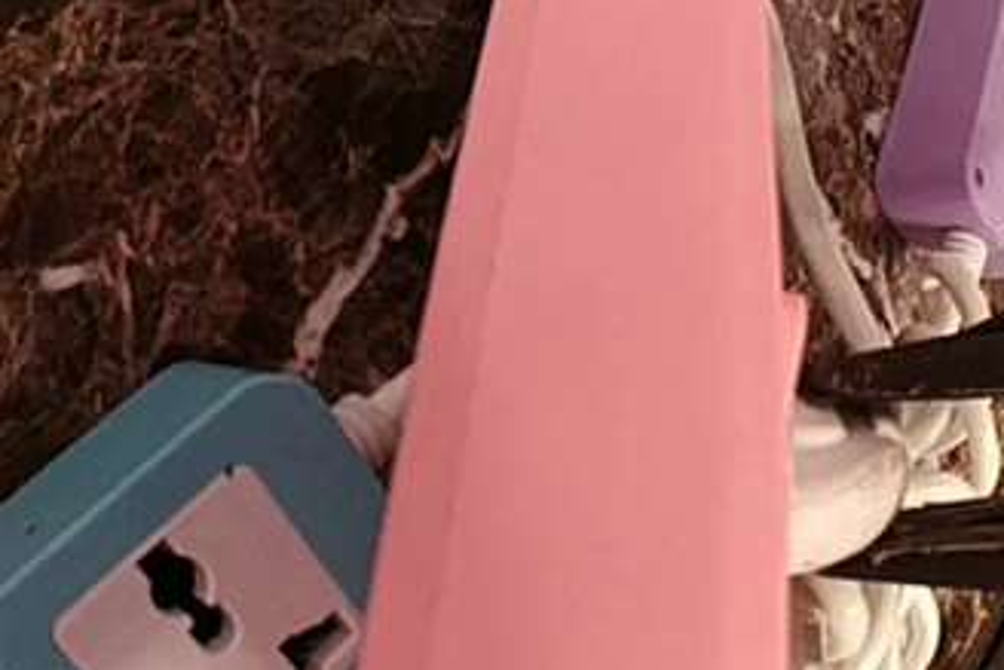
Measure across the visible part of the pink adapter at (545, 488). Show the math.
Physical span ≈ 2.9 cm
Edges: (396, 478), (787, 506)
Apparent span = sqrt((787 - 396)^2 + (506 - 478)^2) = 392 px
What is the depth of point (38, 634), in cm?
10.8
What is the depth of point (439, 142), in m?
0.186
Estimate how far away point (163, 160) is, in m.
0.154
